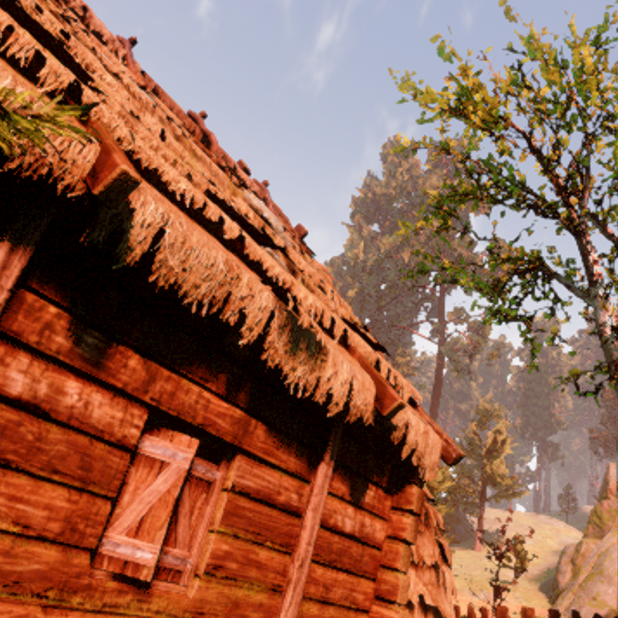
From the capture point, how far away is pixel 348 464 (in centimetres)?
668

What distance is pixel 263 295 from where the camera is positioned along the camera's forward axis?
510cm

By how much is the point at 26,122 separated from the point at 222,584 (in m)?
4.90

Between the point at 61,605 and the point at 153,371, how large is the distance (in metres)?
1.73

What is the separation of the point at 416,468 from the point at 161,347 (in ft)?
14.5

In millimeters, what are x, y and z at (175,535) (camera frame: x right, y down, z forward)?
(-1157, 1963, 4826)

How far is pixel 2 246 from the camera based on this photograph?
3.54 m

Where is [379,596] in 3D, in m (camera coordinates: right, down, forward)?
(0.89, 3.62, 7.00)

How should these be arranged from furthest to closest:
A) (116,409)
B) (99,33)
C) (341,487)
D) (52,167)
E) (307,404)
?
(99,33), (341,487), (307,404), (116,409), (52,167)

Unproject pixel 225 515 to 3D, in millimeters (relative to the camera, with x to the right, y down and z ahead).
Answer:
(-764, 1887, 5104)

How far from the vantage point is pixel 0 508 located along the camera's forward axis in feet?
11.7

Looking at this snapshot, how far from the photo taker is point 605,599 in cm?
3283

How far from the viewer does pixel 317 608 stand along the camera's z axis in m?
6.13

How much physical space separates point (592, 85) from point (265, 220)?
23.4ft

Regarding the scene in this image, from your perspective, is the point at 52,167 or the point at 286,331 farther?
the point at 286,331

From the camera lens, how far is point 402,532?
23.7ft

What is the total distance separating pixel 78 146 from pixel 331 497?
15.2 ft

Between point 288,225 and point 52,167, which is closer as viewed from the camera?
point 52,167

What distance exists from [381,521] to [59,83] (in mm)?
6162

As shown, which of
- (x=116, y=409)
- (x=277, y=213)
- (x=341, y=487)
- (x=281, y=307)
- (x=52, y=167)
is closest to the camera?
(x=52, y=167)

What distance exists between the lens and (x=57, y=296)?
392 centimetres

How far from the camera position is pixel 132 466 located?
4486 millimetres

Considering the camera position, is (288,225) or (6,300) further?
(288,225)
